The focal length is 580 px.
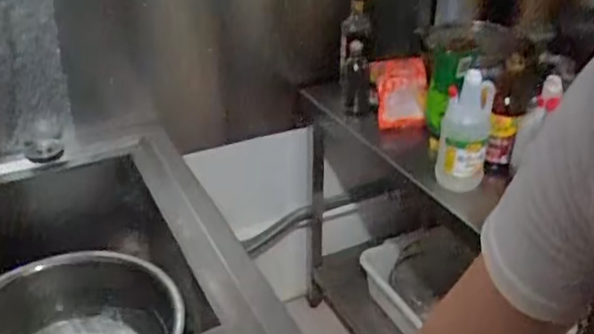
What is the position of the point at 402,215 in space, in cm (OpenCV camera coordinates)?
(38.8, 17.9, 215.9)

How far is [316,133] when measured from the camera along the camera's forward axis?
5.751ft

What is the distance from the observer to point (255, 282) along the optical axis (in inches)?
43.65

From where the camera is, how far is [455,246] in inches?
70.66

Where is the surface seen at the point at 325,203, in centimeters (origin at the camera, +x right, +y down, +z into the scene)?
(9.5, 12.0, 194.8)

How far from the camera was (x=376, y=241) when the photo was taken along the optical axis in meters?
2.150

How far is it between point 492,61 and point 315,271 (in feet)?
3.492

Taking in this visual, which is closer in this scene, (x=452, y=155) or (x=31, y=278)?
(x=452, y=155)

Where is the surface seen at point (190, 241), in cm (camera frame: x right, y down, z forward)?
(-21.0, 14.7, 115.2)

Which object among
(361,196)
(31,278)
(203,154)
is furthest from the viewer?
(361,196)

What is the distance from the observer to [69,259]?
1.284m

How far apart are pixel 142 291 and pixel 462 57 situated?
89.6 centimetres

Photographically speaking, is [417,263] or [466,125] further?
[417,263]

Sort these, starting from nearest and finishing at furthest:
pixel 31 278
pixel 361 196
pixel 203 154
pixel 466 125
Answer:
pixel 466 125
pixel 31 278
pixel 203 154
pixel 361 196

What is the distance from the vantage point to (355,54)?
4.848 ft

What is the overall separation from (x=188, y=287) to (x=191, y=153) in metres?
0.514

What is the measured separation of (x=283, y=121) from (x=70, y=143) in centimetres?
59.1

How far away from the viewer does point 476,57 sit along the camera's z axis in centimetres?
121.1

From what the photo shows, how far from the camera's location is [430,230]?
1821mm

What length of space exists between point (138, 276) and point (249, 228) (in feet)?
1.636

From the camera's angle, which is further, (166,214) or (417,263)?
(417,263)

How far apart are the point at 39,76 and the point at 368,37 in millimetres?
794

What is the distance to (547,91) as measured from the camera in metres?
1.087
